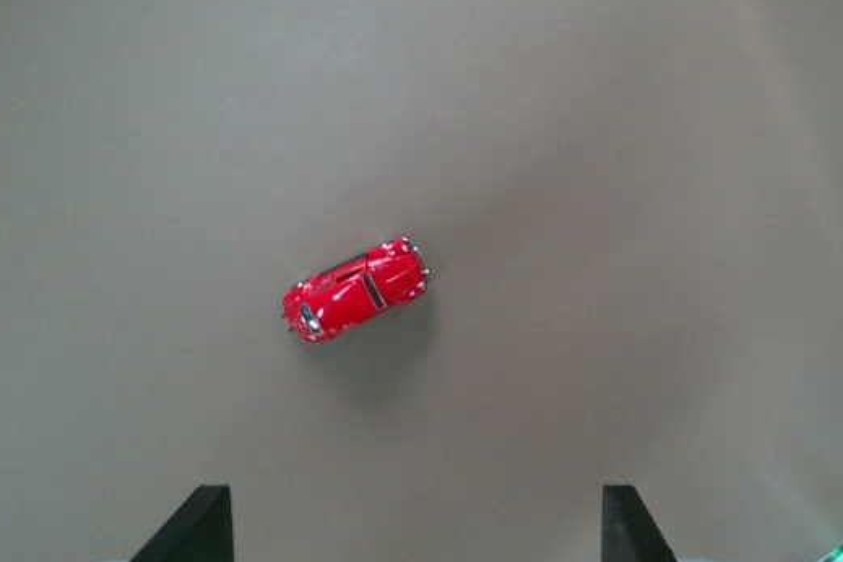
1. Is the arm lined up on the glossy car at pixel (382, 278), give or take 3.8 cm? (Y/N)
N
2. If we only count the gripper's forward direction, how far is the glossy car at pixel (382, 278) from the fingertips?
approx. 0.299 m
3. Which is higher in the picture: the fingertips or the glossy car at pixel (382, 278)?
the glossy car at pixel (382, 278)
